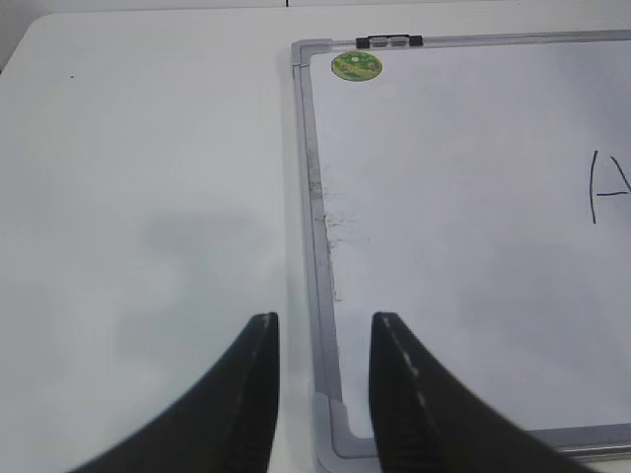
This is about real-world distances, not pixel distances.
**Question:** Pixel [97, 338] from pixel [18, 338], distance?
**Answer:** 54 mm

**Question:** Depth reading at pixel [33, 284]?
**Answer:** 363 mm

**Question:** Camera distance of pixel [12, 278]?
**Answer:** 366 mm

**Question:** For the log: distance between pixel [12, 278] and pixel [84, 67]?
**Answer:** 271 mm

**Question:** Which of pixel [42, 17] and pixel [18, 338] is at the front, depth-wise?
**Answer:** pixel [18, 338]

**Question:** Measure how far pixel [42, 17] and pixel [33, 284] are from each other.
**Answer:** 399 mm

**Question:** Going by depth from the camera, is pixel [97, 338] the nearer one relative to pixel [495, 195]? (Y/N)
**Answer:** Y

